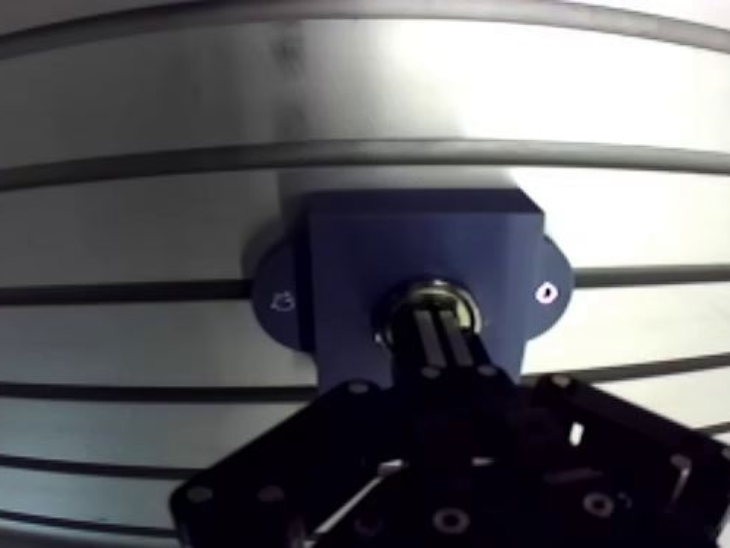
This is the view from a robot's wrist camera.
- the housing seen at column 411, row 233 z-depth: 17.1 cm
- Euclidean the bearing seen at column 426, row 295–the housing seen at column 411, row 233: 2.0 cm
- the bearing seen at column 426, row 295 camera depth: 17.3 cm
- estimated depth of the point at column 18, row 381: 21.6 cm
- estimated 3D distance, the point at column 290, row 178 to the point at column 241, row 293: 5.1 cm
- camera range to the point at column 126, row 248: 19.2 cm
